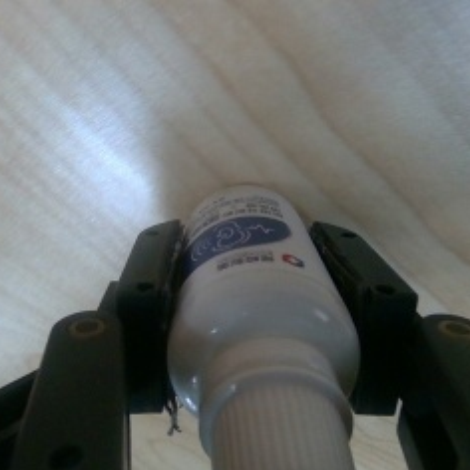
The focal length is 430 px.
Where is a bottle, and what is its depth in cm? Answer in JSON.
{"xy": [263, 339], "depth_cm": 6.5}
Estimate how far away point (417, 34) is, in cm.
9.0
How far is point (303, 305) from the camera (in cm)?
6.6
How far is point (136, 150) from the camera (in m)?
0.105
